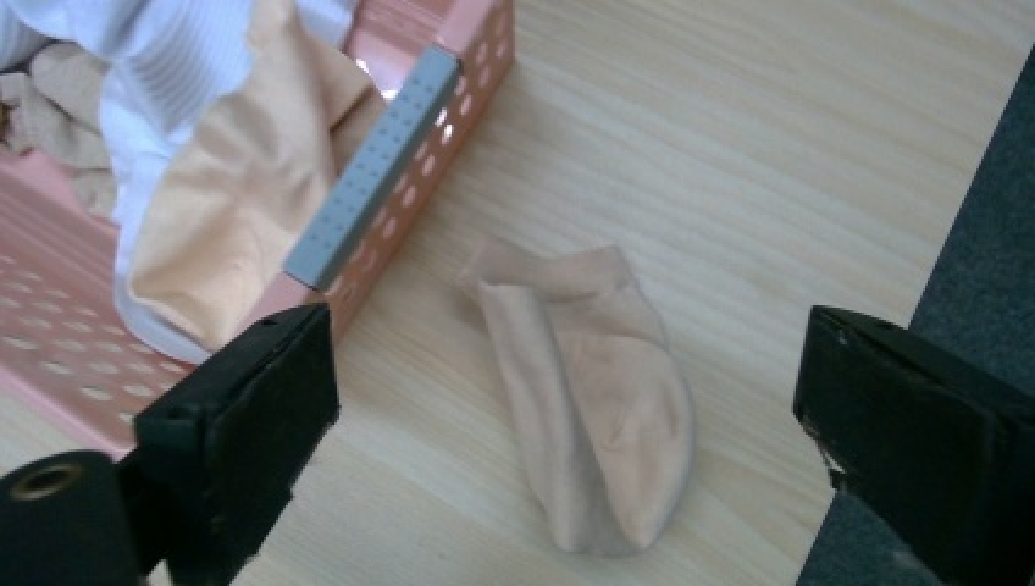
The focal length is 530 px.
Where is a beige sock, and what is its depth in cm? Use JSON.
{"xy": [596, 408], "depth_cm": 21.5}
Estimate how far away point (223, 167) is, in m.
0.189
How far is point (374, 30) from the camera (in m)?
0.249
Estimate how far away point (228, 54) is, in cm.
22.7
